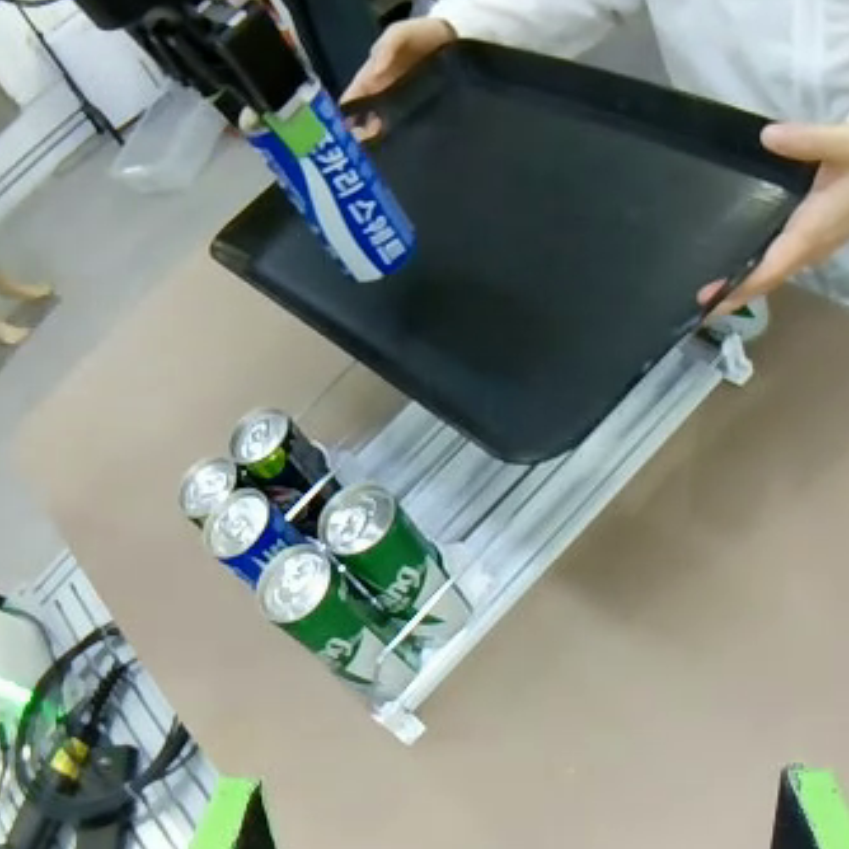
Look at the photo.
[INFO] the green cider can seen at (367,527) grip opening (cm): 4.9
